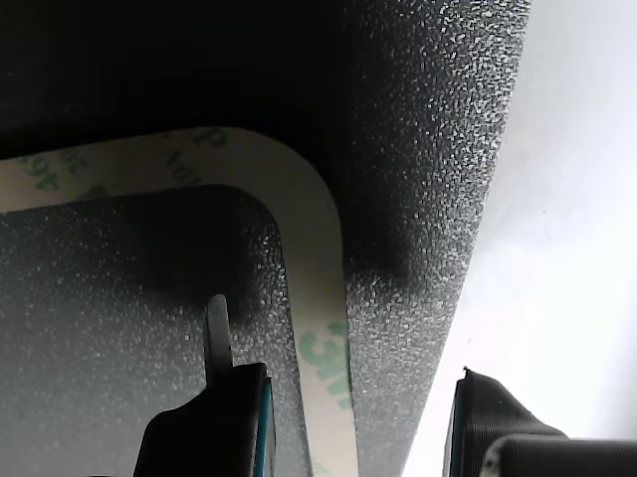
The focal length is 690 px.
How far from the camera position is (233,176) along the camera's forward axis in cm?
12.3

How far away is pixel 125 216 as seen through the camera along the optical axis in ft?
0.413

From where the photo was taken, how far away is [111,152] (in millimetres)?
118

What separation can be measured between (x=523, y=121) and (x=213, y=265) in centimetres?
6.6

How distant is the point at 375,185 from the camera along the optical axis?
0.128 metres

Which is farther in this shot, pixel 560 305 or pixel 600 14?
pixel 560 305

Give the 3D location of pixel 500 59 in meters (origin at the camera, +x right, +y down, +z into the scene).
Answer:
(0.031, -0.036, 0.117)

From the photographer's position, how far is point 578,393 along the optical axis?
16.3cm

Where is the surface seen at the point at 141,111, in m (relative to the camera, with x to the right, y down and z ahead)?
(-0.034, -0.026, 0.117)

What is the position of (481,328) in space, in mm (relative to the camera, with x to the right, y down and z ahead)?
(33, 16, 148)

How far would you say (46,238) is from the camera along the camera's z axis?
0.419ft

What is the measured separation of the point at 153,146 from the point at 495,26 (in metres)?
0.065

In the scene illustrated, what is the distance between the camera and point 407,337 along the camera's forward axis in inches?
5.79

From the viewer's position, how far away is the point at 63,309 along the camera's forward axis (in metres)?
0.137

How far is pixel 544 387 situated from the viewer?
16.0 cm

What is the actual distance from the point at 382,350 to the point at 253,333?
2.8cm

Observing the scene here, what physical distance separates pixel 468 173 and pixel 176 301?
2.49 inches

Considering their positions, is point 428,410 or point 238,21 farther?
point 428,410

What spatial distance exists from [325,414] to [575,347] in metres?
0.062

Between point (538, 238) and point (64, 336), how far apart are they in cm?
10.5
